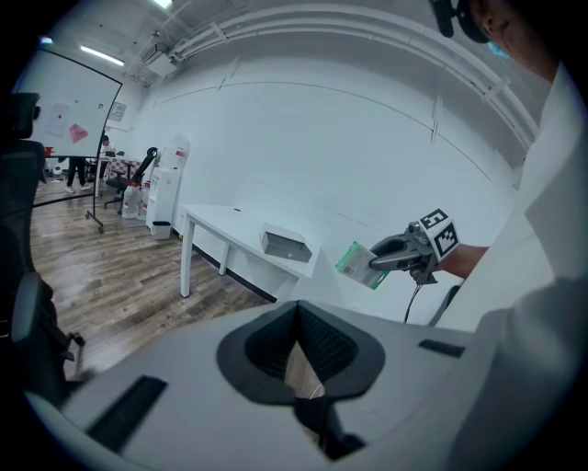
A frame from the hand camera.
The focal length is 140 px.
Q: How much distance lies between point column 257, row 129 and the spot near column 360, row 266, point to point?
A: 144.9 centimetres
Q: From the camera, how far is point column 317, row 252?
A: 93.5 centimetres
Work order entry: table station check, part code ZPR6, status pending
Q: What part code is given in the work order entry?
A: ZPR6
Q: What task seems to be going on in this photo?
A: A person is using a hand-held gripper to move a small, flat item with green edges.
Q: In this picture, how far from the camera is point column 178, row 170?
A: 138.0 centimetres
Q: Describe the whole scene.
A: This is a wide fisheye view of a bright room with white walls, a wood-look floor and white tables. On the right, a person holds a grey gripper fitted with a black-and-white marker cube. A whiteboard, office chairs and other people can be seen toward the left.
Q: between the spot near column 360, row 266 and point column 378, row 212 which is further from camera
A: Point column 378, row 212
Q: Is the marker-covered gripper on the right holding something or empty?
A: Holding something
